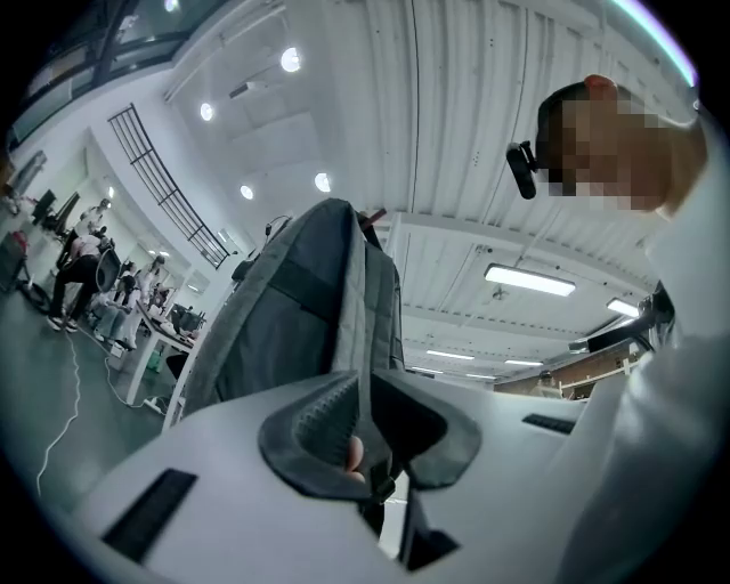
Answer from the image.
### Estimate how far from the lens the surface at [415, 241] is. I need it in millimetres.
I'd estimate 1859 mm.

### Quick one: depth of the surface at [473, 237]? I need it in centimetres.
It's about 141.3 cm away.

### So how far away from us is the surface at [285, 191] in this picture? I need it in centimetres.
Somewhere near 226.9 cm.

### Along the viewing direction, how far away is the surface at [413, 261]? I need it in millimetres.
Maybe 2137 mm.

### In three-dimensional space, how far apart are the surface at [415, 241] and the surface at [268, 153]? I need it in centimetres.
228.8 cm

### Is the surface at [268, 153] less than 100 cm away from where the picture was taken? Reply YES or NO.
NO

